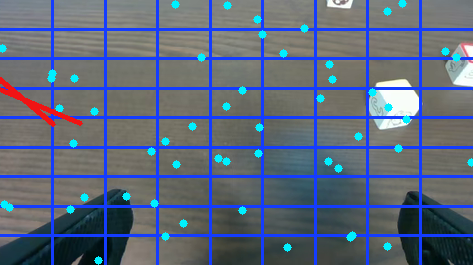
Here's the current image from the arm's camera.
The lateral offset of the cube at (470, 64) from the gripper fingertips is one hundred ninety-seven millimetres to the right.
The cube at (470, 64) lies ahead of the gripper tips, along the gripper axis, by one hundred ninety-two millimetres.
